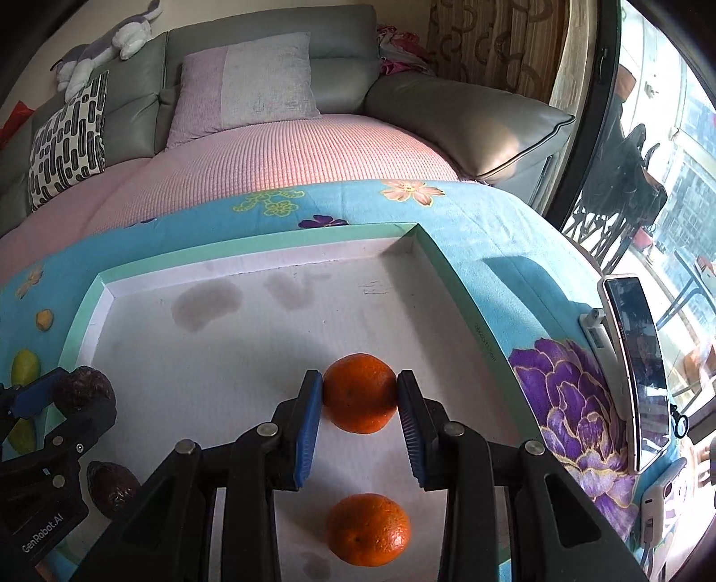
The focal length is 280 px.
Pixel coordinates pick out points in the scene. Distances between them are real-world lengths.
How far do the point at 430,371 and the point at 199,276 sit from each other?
7.44 inches

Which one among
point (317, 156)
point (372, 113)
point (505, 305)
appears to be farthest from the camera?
point (372, 113)

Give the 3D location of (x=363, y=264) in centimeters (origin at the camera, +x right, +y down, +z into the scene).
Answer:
(0.6, -3.5, 22.0)

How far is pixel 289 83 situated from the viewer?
0.500 meters

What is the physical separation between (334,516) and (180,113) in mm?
825

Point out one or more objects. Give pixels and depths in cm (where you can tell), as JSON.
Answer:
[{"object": "tray", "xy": [251, 340], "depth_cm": 16.8}, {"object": "orange", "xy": [360, 392], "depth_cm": 11.5}, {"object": "stand", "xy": [613, 358]}]

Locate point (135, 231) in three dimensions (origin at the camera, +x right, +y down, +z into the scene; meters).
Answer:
(-0.277, -0.096, 0.251)

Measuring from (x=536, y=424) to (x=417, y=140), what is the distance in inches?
21.02

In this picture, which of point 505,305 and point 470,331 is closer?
point 470,331

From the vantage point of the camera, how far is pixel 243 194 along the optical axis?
0.298 metres

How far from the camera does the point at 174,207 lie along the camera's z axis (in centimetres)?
30.7

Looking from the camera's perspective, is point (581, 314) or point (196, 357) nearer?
point (196, 357)

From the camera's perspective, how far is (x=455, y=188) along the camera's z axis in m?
0.338

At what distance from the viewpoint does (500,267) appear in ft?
0.744

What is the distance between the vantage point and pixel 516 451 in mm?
68

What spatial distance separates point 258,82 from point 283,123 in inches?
6.24

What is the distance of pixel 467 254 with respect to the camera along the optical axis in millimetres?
236

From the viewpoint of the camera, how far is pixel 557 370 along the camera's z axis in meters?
0.157
